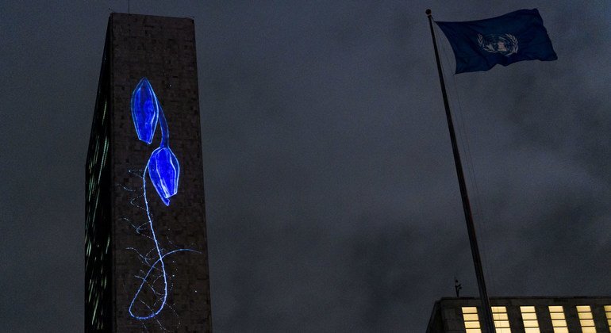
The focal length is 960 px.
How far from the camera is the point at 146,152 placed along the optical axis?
78.8 metres

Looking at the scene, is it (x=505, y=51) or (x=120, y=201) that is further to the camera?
(x=120, y=201)

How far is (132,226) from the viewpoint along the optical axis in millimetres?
75750

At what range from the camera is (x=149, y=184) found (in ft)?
255

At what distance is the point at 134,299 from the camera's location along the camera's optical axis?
7288 cm

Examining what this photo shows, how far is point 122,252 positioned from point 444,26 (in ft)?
130

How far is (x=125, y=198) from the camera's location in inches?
3027

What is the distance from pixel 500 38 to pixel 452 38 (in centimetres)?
207

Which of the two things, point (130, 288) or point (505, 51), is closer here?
point (505, 51)

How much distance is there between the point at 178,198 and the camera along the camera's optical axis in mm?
78188

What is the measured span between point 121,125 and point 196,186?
801 cm

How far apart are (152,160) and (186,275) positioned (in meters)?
9.99

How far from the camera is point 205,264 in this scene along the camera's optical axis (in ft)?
251

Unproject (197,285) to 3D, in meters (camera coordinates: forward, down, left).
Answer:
(75.38, 9.27, 8.47)

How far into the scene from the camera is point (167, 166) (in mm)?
78750

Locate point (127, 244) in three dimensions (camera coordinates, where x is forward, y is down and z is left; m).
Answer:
(75.00, 6.08, 13.86)

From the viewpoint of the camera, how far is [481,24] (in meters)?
42.9

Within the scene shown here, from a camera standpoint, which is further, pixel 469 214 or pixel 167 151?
pixel 167 151

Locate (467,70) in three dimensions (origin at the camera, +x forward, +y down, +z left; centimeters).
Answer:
(4222, -419, -710)

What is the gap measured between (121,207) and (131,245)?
345 centimetres

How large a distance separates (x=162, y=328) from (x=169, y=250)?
6.53m
